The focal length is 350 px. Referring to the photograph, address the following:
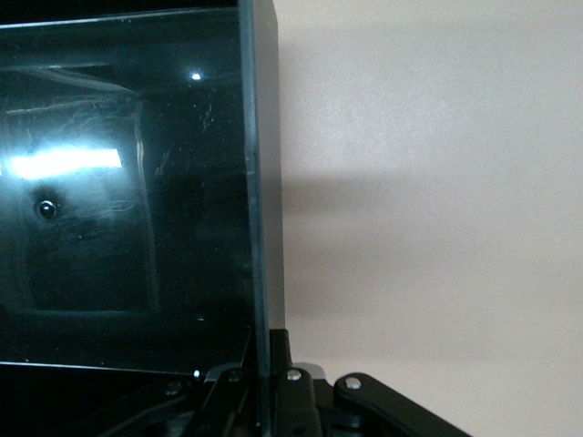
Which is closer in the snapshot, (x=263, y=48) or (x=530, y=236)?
(x=263, y=48)

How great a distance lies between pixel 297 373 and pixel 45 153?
0.23 m

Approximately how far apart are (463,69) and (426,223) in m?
0.12

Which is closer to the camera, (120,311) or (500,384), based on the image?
(120,311)

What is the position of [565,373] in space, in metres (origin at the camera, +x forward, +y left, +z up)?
(0.287, -0.222, -0.126)

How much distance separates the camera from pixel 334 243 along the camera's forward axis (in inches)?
11.13

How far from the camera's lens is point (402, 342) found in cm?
29.4

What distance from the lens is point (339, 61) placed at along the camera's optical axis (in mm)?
258

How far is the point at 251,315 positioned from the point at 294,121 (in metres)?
0.14

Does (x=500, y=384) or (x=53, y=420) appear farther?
(x=500, y=384)

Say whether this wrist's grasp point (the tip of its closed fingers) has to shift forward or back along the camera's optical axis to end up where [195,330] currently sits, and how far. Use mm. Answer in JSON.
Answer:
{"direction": "forward", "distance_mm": 73}

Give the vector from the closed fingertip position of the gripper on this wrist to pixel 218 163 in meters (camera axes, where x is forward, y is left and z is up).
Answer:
(0.057, 0.037, 0.095)

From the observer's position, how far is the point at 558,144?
25.6 cm

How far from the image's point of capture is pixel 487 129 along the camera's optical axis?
0.848 feet

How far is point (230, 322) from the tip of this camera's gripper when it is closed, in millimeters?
74

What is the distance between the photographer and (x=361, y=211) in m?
0.28

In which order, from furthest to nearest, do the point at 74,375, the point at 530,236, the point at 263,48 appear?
1. the point at 530,236
2. the point at 74,375
3. the point at 263,48

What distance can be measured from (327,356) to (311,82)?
223mm

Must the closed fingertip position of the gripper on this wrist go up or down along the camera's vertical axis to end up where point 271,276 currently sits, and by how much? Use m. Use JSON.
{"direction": "up", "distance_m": 0.038}

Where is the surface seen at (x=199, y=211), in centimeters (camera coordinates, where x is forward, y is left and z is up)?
(22.8, 6.1, 0.5)

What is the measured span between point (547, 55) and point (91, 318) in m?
0.37

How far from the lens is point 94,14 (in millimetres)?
205

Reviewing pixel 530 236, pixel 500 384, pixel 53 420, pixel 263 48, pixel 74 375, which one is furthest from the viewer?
pixel 500 384

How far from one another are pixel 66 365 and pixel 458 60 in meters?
0.36

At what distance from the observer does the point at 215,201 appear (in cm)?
22.5

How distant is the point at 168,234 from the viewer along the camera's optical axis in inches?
9.18

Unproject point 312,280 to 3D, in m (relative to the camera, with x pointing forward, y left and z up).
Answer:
(0.291, -0.016, -0.050)
